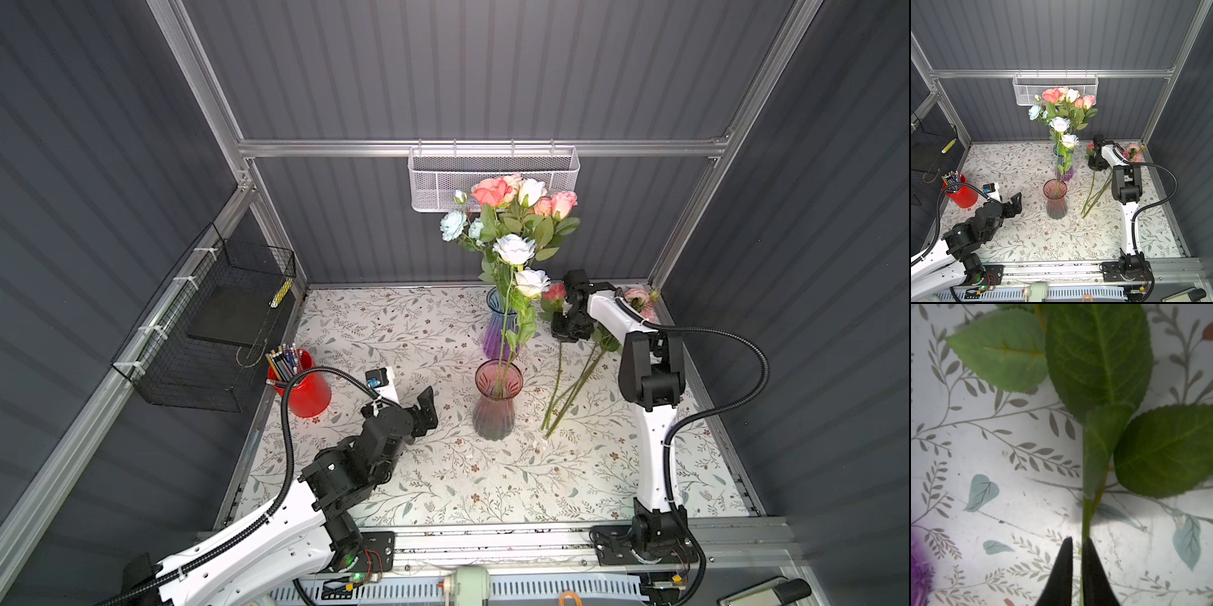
claw tip to the leaves near column 1178, row 450 distance: 7.1 centimeters
